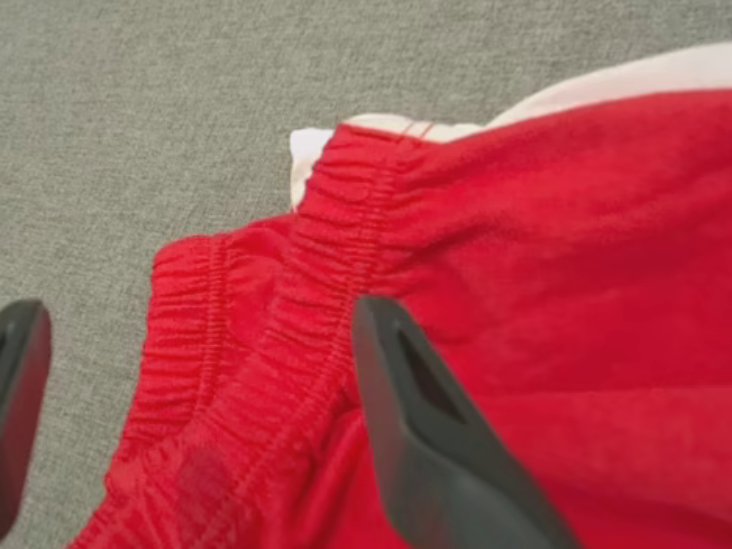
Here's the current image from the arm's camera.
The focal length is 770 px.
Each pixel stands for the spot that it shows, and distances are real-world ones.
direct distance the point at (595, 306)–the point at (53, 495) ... 131 mm
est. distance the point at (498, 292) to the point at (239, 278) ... 58 mm
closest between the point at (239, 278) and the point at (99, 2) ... the point at (239, 278)
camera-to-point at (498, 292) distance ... 162 mm
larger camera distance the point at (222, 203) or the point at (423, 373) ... the point at (222, 203)
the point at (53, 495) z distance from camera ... 182 mm
